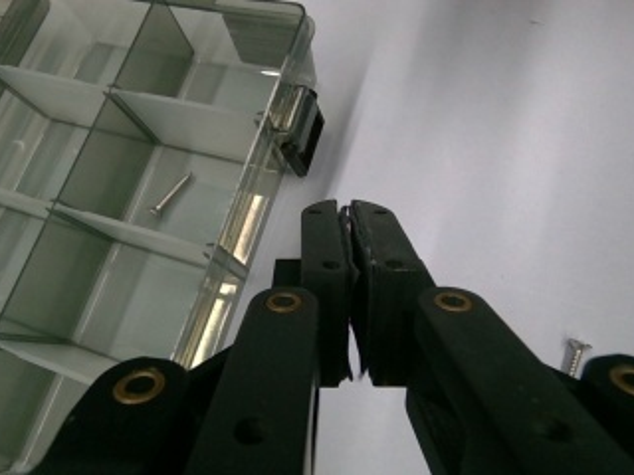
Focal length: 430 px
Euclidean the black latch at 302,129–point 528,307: 106 mm
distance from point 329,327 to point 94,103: 154 mm
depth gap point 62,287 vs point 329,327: 84 mm
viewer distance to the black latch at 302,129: 160 mm
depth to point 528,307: 157 mm
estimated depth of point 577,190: 166 mm
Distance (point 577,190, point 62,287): 202 mm
